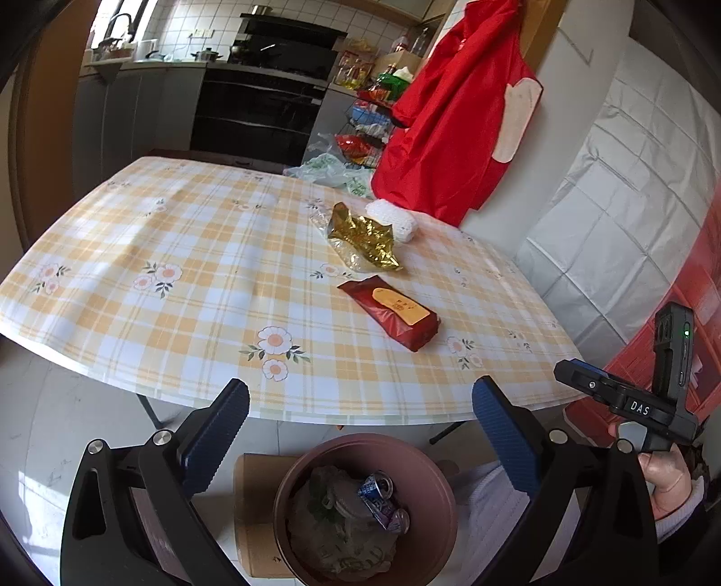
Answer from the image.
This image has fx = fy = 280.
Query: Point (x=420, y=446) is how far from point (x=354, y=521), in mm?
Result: 547
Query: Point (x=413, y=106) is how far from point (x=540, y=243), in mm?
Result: 654
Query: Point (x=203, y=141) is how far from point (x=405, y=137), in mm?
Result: 1757
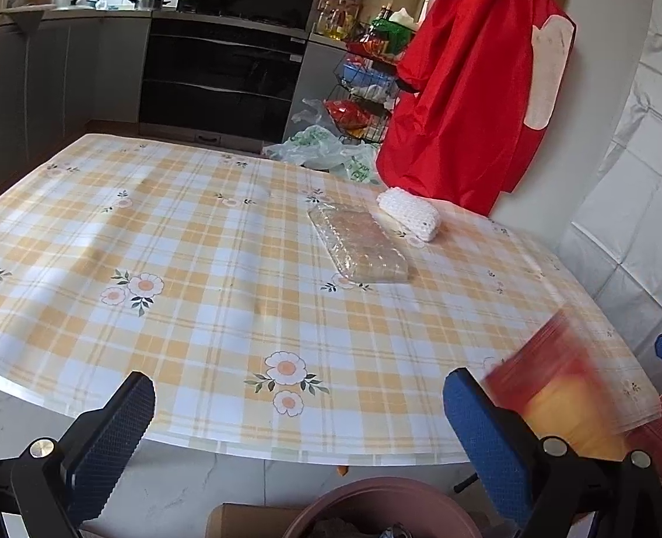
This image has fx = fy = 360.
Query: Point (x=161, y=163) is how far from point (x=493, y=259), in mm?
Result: 659
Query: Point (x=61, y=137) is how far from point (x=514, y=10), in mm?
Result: 2031
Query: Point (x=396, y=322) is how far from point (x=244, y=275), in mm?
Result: 190
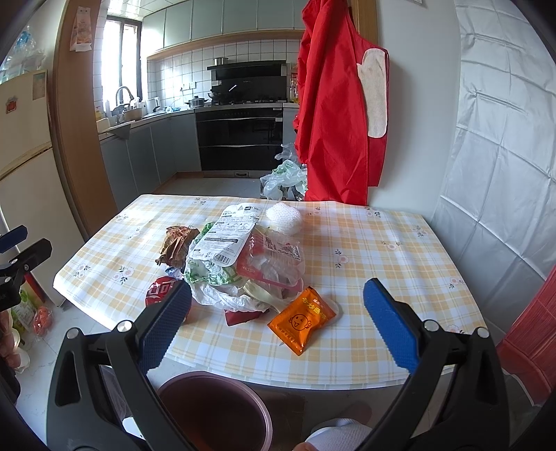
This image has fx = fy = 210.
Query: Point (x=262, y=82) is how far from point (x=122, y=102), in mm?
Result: 1639
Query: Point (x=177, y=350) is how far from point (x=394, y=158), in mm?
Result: 801
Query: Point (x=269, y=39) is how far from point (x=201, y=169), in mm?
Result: 1763
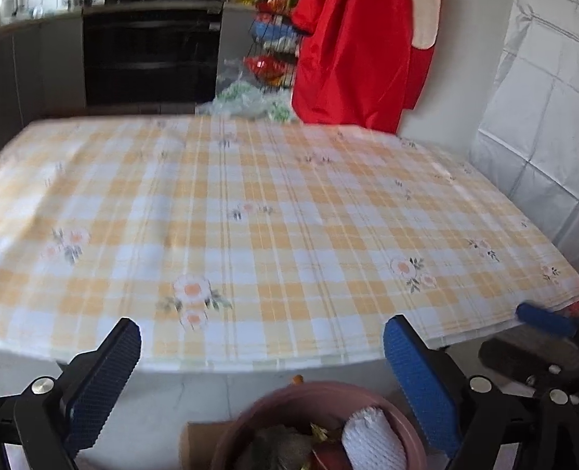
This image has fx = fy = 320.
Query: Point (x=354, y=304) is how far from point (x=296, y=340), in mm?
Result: 84
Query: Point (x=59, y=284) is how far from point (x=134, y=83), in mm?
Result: 1966
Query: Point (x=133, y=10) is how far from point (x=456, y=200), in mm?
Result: 1997
